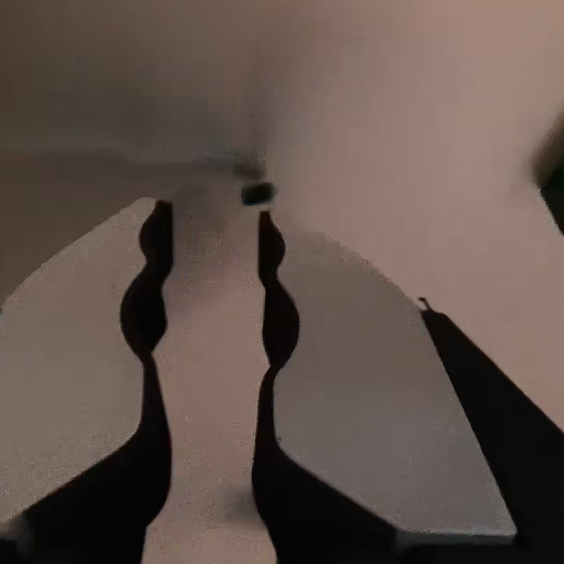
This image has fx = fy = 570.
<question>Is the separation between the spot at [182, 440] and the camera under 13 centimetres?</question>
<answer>No</answer>
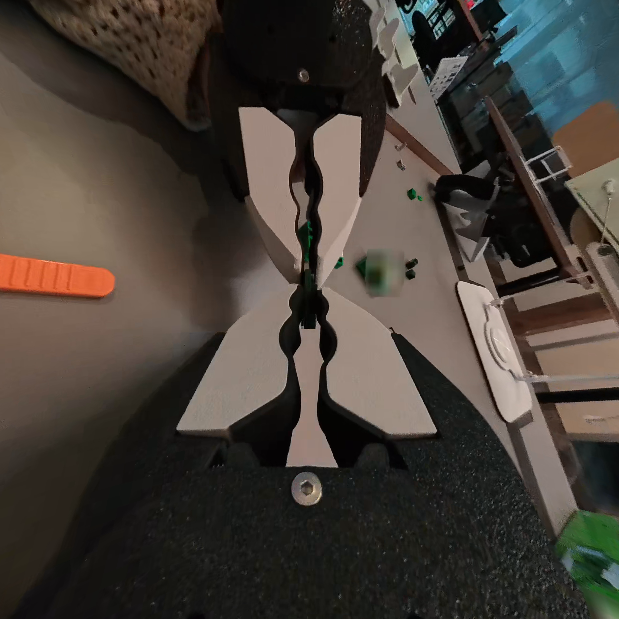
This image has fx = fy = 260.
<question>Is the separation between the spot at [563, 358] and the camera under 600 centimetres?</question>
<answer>Yes</answer>
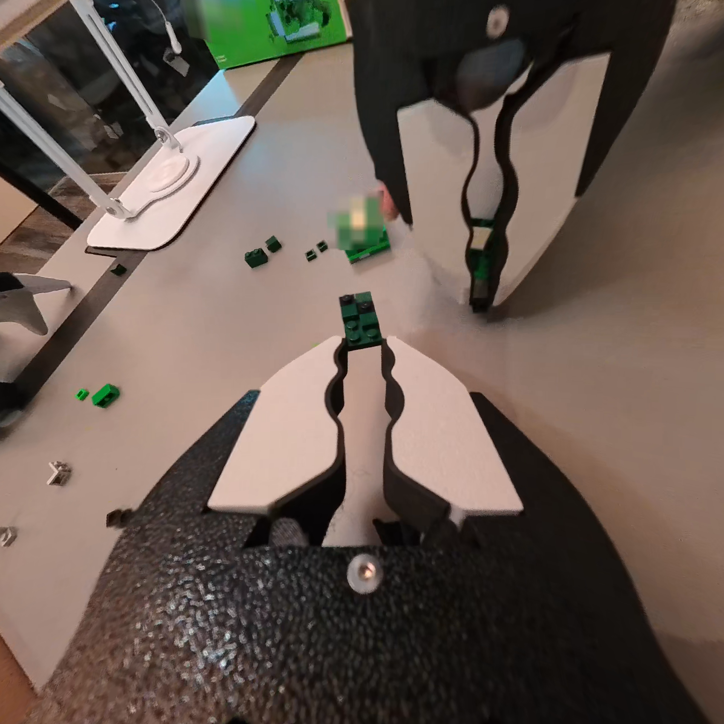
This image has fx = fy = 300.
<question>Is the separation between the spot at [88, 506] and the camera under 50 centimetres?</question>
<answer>Yes</answer>
